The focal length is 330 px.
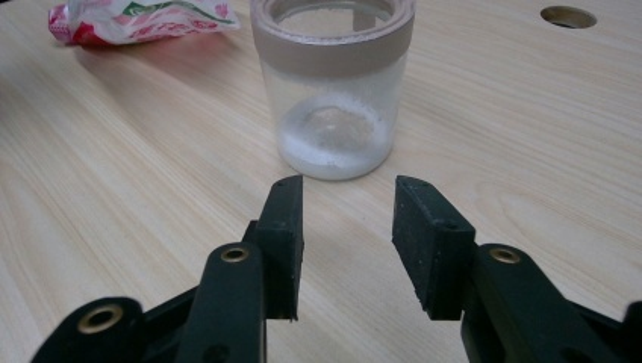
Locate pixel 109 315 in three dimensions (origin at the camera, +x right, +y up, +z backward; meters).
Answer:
(-0.039, -0.025, -0.060)

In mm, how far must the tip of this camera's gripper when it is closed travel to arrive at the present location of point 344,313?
72

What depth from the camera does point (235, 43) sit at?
0.322 meters

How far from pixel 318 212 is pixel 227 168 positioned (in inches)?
2.77

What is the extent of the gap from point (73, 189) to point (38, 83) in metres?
0.153

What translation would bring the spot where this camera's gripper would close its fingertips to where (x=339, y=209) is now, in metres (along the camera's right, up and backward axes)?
(0.003, -0.010, -0.082)

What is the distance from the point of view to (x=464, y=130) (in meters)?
0.231

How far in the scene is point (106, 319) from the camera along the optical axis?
0.197 ft

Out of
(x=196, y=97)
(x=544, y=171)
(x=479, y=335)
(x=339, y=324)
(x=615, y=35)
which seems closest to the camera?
(x=479, y=335)

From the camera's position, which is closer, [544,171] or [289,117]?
[289,117]

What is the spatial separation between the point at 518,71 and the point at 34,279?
1.191 feet

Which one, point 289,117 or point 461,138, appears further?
point 461,138

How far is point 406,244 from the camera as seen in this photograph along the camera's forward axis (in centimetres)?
9.0

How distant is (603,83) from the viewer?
259 millimetres

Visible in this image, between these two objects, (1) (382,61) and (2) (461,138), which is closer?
(1) (382,61)

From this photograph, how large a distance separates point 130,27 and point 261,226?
0.297 meters

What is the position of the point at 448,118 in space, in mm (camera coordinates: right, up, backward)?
(94, 46, -240)

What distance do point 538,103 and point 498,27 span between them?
0.390ft

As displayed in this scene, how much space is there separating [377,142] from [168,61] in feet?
0.742

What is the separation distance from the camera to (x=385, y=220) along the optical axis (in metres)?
0.188

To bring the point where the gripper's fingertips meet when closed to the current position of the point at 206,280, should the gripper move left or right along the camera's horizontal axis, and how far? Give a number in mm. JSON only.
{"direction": "left", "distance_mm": 30}

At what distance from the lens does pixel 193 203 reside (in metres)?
0.201

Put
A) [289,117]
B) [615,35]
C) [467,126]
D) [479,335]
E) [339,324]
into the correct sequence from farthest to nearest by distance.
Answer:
1. [615,35]
2. [467,126]
3. [289,117]
4. [339,324]
5. [479,335]

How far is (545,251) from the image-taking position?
0.172m

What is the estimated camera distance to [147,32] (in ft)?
0.955

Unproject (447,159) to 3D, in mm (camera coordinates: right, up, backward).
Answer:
(83, 14, -215)

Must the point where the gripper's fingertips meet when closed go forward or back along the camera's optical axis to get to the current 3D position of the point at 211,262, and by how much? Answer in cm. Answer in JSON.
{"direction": "back", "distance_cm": 4.5}
